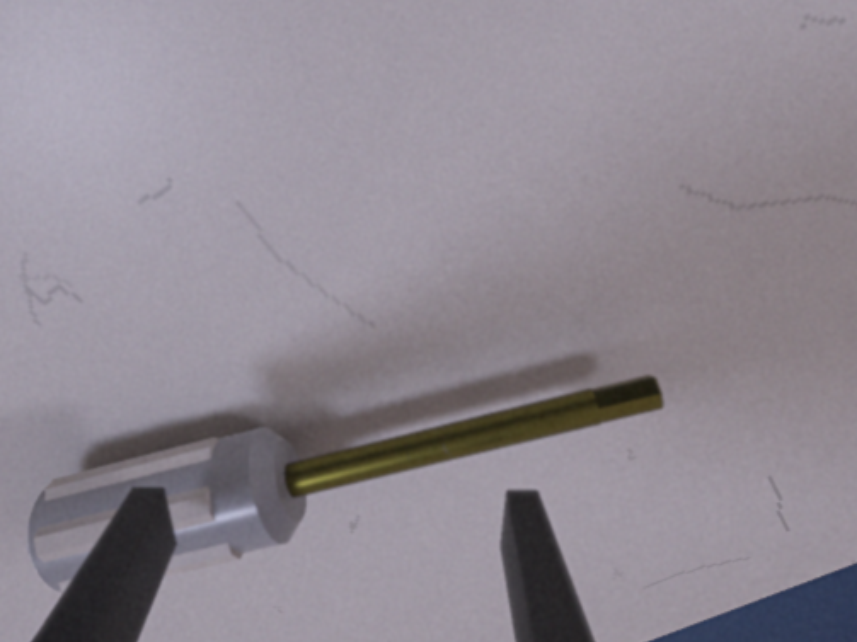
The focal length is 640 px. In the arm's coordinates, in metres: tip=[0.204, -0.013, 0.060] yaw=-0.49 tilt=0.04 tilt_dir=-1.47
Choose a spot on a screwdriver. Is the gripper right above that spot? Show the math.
Screwdriver: at (268, 486)
Going straight down, the gripper lands at: (348, 403)
Offset right in the picture ≈ -0.012 m
Offset up in the picture ≈ -0.003 m
Picture right, in the arm's axes = (cos(yaw), sin(yaw)) = (cos(-0.49), sin(-0.49)) = (0.882, -0.471)
Picture up, in the arm's axes = (-sin(yaw), cos(yaw)) = (0.471, 0.882)
Move = offset right × picture right + offset up × picture up = -0.012 × (0.882, -0.471) + (-0.003) × (0.471, 0.882) = (-0.012, 0.003) m
Goal = tip + move = (0.204, -0.013) + (-0.012, 0.003) = (0.192, -0.010) m
Distance to move = √((-0.012)² + 0.003²) = 0.012 m
Lined up (within 0.02 m)? 0.012 < 0.02, so yes
